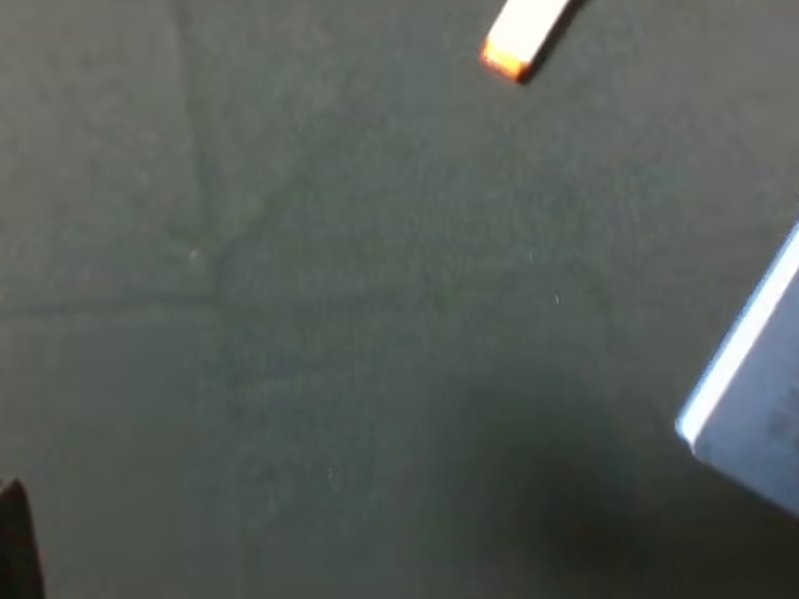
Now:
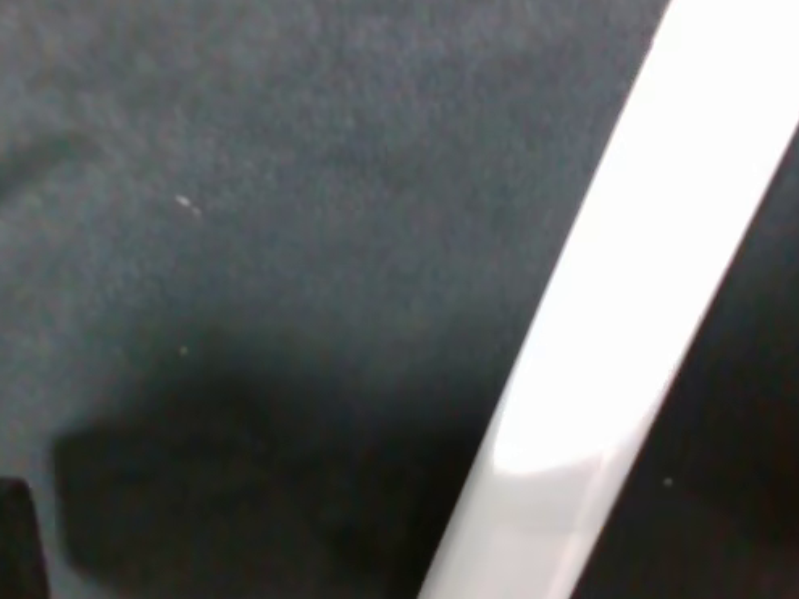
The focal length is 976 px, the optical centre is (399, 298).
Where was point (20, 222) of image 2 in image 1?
out of view
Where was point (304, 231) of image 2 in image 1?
out of view
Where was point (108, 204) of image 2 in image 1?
out of view
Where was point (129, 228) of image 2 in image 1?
out of view
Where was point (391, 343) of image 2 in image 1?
out of view
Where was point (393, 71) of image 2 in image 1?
out of view
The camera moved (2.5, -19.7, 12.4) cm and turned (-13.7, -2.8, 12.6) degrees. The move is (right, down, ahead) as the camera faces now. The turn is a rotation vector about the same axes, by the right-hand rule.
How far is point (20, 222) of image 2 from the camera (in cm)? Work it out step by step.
Match in image 1: out of view, so can't triangulate
Depth by eye: about 10.4 cm
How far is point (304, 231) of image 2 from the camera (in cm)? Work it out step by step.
Match in image 1: out of view, so can't triangulate
Depth by eye: about 10.3 cm
